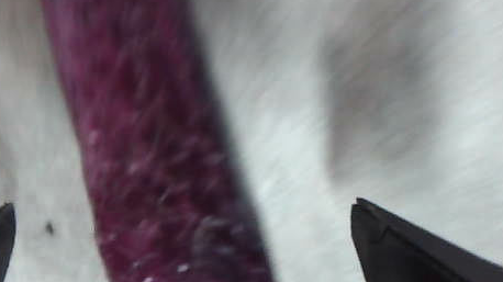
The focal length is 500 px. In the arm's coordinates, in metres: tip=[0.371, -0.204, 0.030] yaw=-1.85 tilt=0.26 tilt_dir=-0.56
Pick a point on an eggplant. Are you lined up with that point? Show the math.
Eggplant: at (143, 138)
Where the gripper would land: (184, 217)
Gap right in the image ≈ -0.010 m
Gap up in the image ≈ 0.026 m
Image right, in the arm's axes = (cos(yaw), sin(yaw)) = (cos(-1.85), sin(-1.85)) = (-0.276, -0.961)
Image up, in the arm's axes = (-sin(yaw), cos(yaw)) = (0.961, -0.276)
Move = gap right * image right + gap up * image up = -0.010 * (-0.276, -0.961) + 0.026 * (0.961, -0.276) = (0.028, 0.002) m
Target = tip + move = (0.371, -0.204) + (0.028, 0.002) = (0.399, -0.202) m
Length of the move = sqrt(0.028^2 + 0.002^2) = 0.028 m
Lined up (within 0.02 m)? 0.028 >= 0.02, so no
